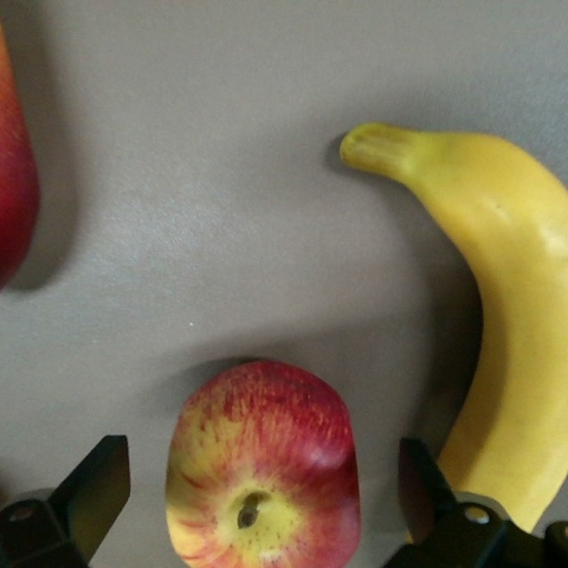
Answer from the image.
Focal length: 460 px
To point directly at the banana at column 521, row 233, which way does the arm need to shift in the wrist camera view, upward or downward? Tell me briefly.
Move up in the image.
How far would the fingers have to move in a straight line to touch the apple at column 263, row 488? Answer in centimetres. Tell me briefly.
approx 3 cm
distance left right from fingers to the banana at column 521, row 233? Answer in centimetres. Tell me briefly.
8 cm to the right, more or less.
